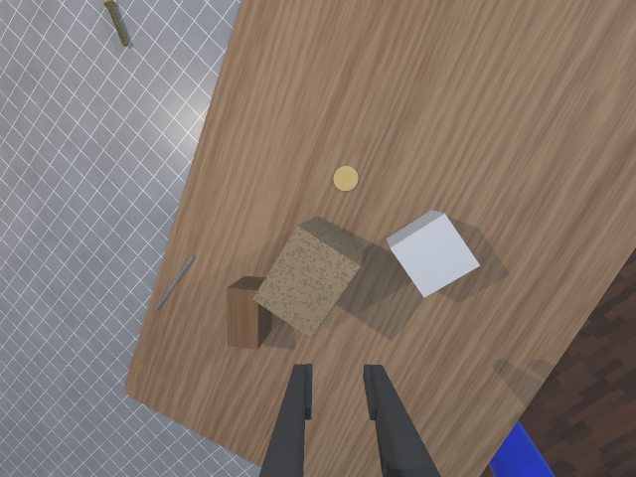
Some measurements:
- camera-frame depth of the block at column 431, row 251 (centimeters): 22.7
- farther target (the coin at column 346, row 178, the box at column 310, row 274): coin
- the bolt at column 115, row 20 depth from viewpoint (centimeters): 28.7
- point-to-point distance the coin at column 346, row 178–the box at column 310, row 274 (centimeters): 11.2
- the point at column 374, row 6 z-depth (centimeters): 25.1
